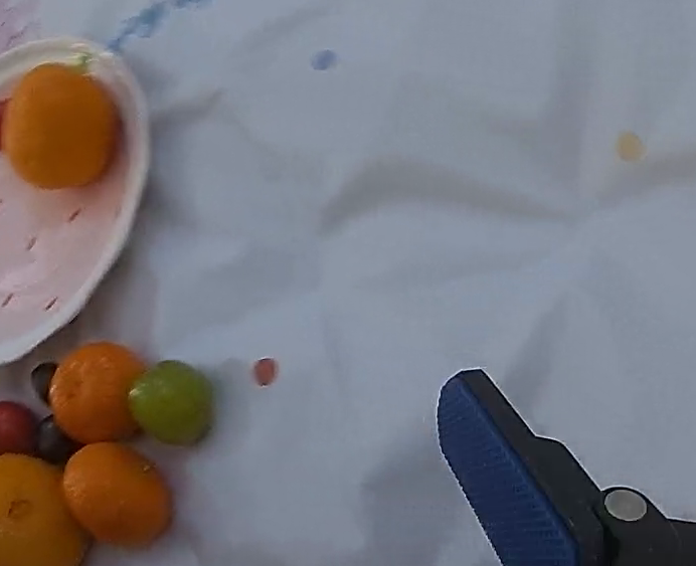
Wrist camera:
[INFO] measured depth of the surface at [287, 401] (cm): 22
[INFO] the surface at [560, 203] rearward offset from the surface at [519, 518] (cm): 12
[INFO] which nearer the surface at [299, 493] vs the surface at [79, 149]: surface at [299, 493]
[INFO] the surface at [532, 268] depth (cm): 21
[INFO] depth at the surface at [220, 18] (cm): 29
